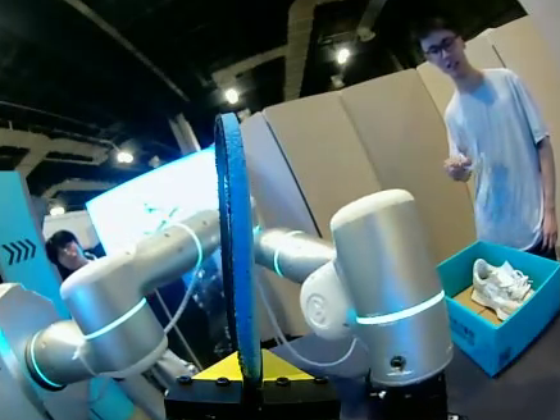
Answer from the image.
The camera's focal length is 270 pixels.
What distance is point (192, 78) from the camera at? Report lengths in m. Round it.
3.81
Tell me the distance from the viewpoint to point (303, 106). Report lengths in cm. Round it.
193
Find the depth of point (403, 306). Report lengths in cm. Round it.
21
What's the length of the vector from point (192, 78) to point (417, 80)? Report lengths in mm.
3276
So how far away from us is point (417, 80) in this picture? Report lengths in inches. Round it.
78
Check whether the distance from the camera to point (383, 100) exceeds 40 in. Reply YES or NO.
YES
